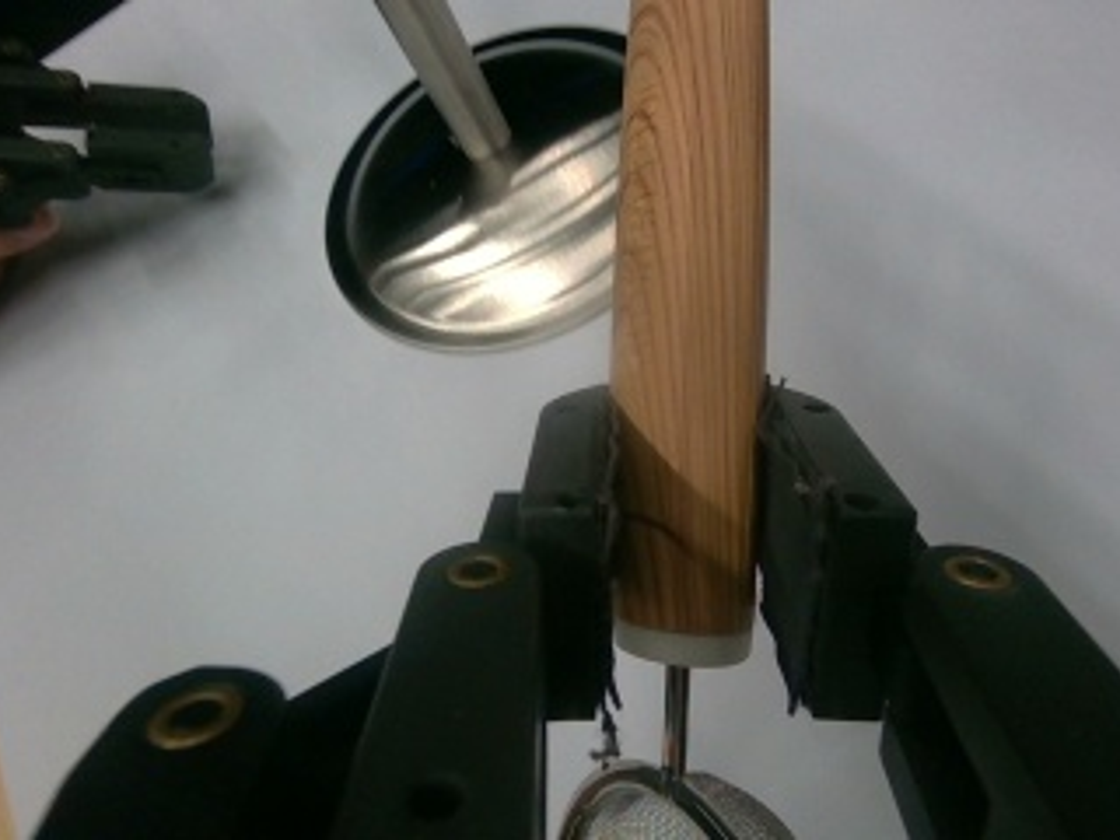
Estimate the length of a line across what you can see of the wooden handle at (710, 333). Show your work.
Physical size ≈ 1.9 cm
Endpoints: (614, 332), (765, 334)
Size in the image = √((765 − 614)² + (334 − 332)²) = 151 px
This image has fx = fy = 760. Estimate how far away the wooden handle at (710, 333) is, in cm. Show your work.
Distance = focal length × physical size / size in the image = 760 × 1.9 / 151 = 9.6 cm
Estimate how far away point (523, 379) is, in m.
0.24
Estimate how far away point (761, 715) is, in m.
0.19
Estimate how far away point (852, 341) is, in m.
0.22
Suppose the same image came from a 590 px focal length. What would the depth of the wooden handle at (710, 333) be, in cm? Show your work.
Distance = focal length × physical size / size in the image = 590 × 1.9 / 151 = 7.4 cm
